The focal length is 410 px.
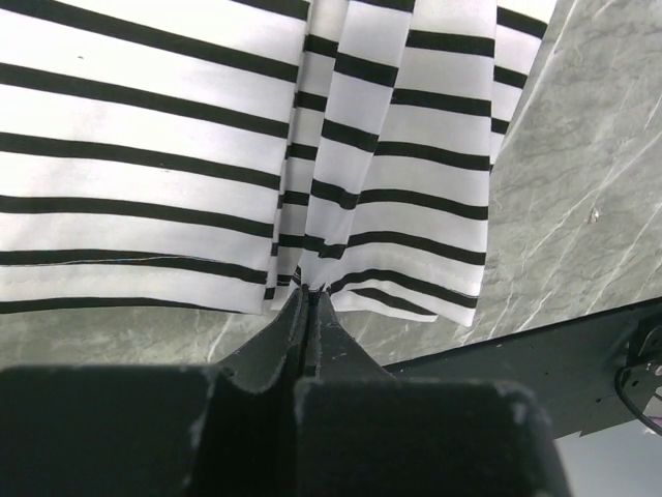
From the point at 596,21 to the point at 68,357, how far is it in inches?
10.35

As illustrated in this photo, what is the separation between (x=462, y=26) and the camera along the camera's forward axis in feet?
0.452

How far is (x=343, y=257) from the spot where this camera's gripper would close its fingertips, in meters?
0.032

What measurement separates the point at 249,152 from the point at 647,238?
24.6 cm

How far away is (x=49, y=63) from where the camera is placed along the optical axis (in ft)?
0.393

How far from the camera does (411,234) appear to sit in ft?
0.565

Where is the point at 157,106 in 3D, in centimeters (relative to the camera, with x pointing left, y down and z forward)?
(5.6, -4.8, 13.2)

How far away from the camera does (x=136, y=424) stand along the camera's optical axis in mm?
31

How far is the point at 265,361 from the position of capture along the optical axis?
8.2 centimetres

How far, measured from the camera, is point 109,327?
0.166 m

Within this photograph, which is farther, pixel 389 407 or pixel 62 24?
pixel 62 24

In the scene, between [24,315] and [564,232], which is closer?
[24,315]

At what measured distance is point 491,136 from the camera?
6.68 inches

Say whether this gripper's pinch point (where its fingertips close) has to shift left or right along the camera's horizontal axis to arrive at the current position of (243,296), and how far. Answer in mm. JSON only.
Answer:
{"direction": "left", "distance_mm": 29}

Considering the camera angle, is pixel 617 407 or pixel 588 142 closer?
pixel 588 142

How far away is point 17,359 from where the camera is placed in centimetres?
16.0

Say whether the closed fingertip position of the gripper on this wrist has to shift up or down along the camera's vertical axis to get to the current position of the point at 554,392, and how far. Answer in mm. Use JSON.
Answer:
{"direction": "down", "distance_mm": 84}

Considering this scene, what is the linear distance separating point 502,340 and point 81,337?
0.224 metres

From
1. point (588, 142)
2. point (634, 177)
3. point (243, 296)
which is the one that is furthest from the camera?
point (634, 177)

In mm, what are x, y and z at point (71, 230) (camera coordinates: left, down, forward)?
(91, -7, 142)

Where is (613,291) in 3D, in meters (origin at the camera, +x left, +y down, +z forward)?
(-0.184, 0.026, 0.259)

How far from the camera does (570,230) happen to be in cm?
22.2

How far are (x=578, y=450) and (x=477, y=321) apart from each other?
219mm

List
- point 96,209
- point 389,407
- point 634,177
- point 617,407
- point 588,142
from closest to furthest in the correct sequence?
point 389,407 < point 96,209 < point 588,142 < point 634,177 < point 617,407

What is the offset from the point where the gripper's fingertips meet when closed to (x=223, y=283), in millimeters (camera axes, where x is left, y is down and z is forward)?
(37, -5, 14)

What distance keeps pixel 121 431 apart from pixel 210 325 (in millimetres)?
156
